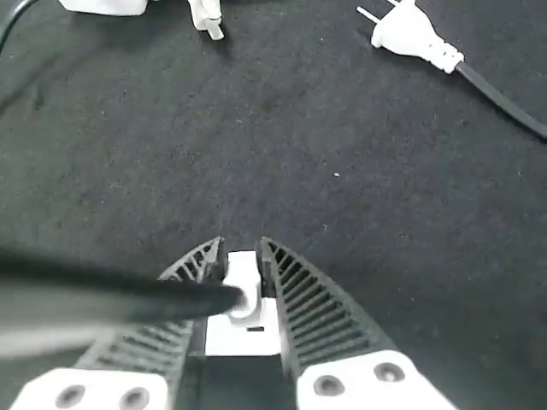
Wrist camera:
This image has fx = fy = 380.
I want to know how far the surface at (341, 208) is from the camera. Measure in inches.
6.2in
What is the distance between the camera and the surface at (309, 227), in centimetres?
15.9cm
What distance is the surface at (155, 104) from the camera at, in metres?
0.186m
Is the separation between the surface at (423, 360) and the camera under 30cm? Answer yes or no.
Yes
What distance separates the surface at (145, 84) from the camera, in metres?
0.190m
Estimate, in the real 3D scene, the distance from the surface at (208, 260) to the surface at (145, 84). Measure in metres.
0.112m
